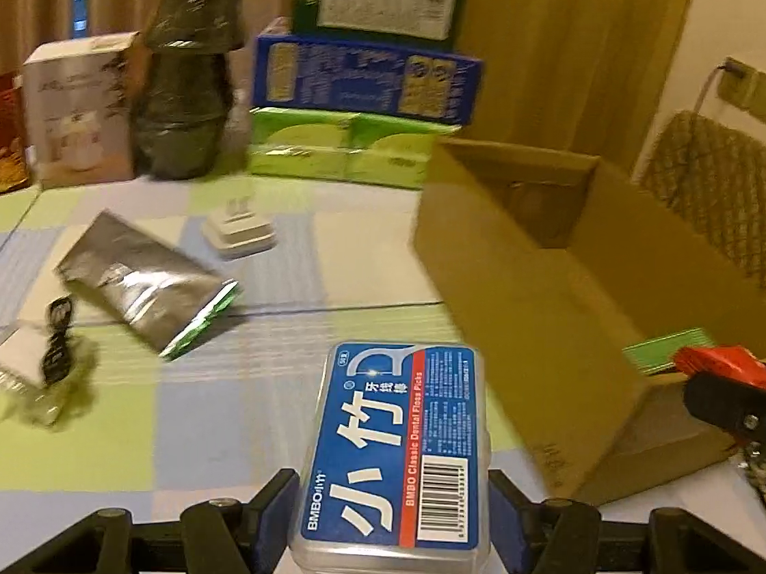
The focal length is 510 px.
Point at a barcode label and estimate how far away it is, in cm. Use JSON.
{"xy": [442, 496], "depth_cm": 13.4}
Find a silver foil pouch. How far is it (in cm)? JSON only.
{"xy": [161, 292], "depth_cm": 37.0}
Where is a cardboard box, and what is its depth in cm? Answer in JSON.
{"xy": [541, 302], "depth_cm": 31.2}
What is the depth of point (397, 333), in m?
0.431
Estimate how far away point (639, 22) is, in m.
0.739
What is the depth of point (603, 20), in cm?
72.5
